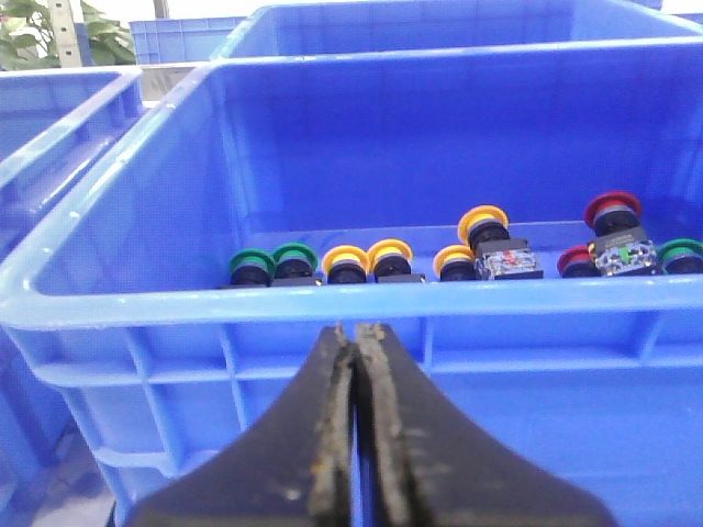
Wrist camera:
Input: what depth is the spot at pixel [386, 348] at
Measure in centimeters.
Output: Close to 9.9cm.
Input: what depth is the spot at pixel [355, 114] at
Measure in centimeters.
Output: Close to 43.6cm.
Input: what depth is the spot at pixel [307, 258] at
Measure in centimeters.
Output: Close to 42.0cm.
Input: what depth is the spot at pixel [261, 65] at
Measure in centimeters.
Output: Close to 41.3cm.
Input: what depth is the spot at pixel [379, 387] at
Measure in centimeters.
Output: Close to 8.6cm.
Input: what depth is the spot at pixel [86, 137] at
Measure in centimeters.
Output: Close to 33.1cm.
